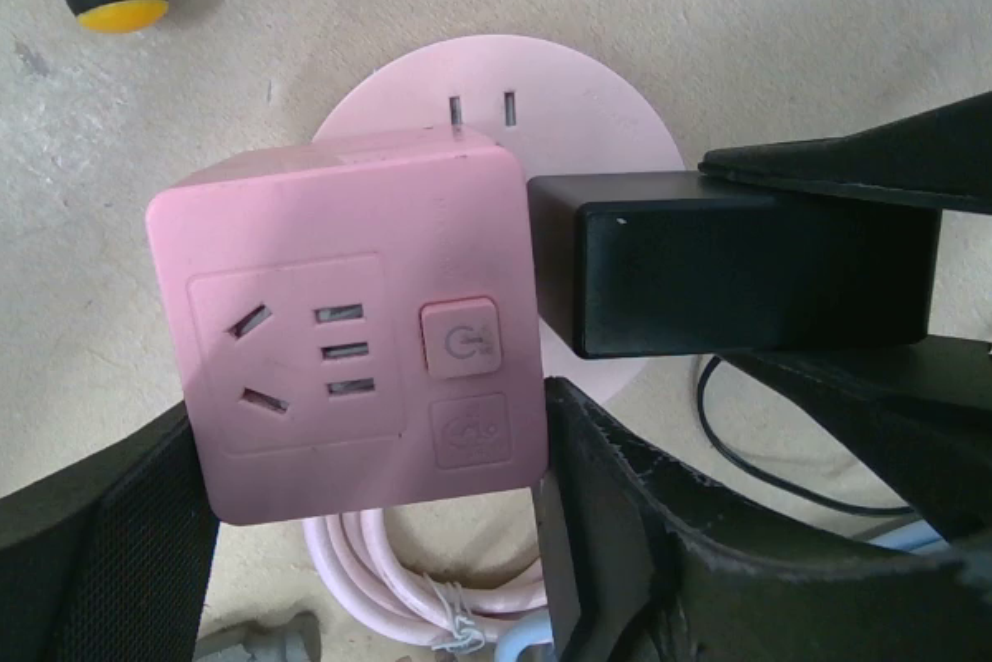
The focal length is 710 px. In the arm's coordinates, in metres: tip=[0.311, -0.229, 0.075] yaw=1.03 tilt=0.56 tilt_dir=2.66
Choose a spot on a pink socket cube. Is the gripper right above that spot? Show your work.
Pink socket cube: at (348, 333)
Going straight down, the gripper lands at: (392, 387)
Offset right in the image ≈ -0.004 m
Offset up in the image ≈ 0.026 m
Image right, in the arm's axes = (cos(yaw), sin(yaw)) = (cos(1.03), sin(1.03)) = (0.515, 0.857)
Image up, in the arm's axes = (-sin(yaw), cos(yaw)) = (-0.857, 0.515)
Move = offset right · image right + offset up · image up = -0.004 · (0.515, 0.857) + 0.026 · (-0.857, 0.515) = (-0.024, 0.010) m
Goal = tip + move = (0.311, -0.229) + (-0.024, 0.010) = (0.287, -0.219) m
Length of the move = √((-0.024)² + 0.010²) = 0.026 m
Lined up (within 0.02 m)? 0.026 ≥ 0.02, so no
